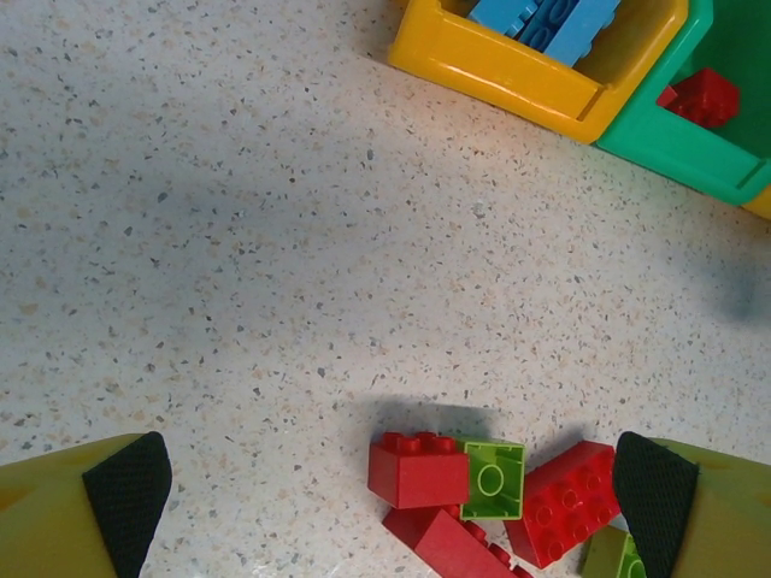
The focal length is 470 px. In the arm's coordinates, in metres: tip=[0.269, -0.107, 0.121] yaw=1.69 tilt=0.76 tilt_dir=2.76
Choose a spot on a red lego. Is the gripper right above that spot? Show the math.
Red lego: pixel (571, 502)
Going straight down, the gripper lands at: (281, 414)
Offset right in the image ≈ 0.133 m
Offset up in the image ≈ -0.043 m
Image right, in the arm's axes = (cos(yaw), sin(yaw)) = (cos(1.69), sin(1.69)) = (-0.119, 0.993)
Image up, in the arm's axes = (-sin(yaw), cos(yaw)) = (-0.993, -0.119)
Move = offset right × image right + offset up × image up = 0.133 × (-0.119, 0.993) + (-0.043) × (-0.993, -0.119) = (0.027, 0.137) m
New position = tip + move = (0.269, -0.107) + (0.027, 0.137) = (0.296, 0.030) m
Length of the move = √(0.027² + 0.137²) = 0.140 m
Lined up (within 0.02 m)? 0.140 ≥ 0.02, so no
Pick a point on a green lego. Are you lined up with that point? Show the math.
Green lego: pixel (496, 484)
Going straight down, the gripper lands at: (281, 414)
Offset right in the image ≈ 0.089 m
Offset up in the image ≈ -0.031 m
Image right, in the arm's axes = (cos(yaw), sin(yaw)) = (cos(1.69), sin(1.69)) = (-0.119, 0.993)
Image up, in the arm's axes = (-sin(yaw), cos(yaw)) = (-0.993, -0.119)
Move = offset right × image right + offset up × image up = 0.089 × (-0.119, 0.993) + (-0.031) × (-0.993, -0.119) = (0.020, 0.092) m
New position = tip + move = (0.269, -0.107) + (0.020, 0.092) = (0.289, -0.015) m
Length of the move = √(0.020² + 0.092²) = 0.094 m
Lined up (within 0.02 m)? 0.094 ≥ 0.02, so no
